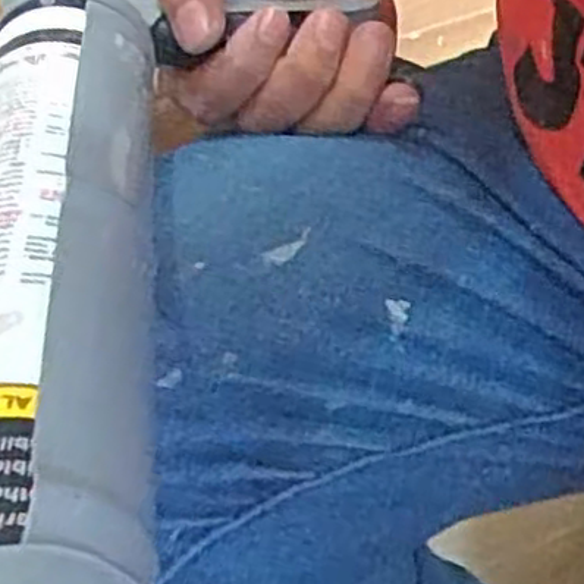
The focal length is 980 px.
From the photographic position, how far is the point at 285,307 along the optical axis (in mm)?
303

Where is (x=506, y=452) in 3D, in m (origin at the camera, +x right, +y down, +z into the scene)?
(0.076, 0.056, 0.351)

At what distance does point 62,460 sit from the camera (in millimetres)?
172

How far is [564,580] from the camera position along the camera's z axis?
2.224 ft

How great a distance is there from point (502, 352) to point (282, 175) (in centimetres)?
9.6

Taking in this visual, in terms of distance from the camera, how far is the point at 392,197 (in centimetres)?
33.2

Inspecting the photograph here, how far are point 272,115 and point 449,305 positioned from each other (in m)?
0.09

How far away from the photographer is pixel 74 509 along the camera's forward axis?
16.5cm

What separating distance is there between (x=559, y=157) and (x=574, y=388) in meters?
0.08

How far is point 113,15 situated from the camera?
1.039ft

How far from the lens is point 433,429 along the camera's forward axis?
330mm

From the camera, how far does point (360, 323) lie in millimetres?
314

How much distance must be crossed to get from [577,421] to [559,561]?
36.3cm

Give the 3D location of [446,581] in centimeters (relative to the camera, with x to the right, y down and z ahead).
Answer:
(7.4, 13.4, 48.0)

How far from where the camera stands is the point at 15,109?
0.26 m

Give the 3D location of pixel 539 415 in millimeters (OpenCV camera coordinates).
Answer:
(86, 43, 346)

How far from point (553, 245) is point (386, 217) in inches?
2.48

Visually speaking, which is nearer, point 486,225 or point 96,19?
point 96,19

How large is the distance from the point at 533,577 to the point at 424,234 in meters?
0.42
